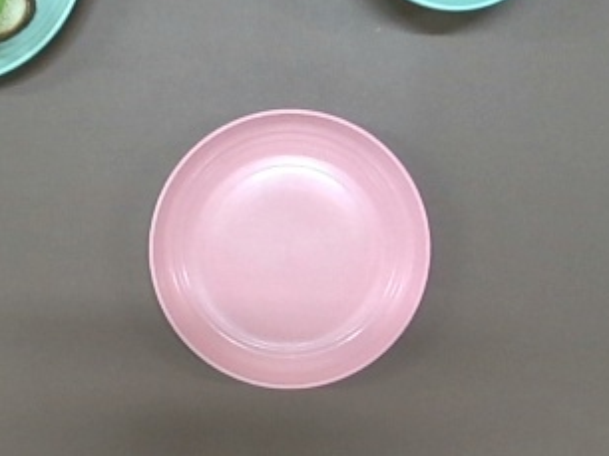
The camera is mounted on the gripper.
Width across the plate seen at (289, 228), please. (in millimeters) About 197 mm.
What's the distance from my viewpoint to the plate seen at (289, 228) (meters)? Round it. About 0.56 m from the camera.
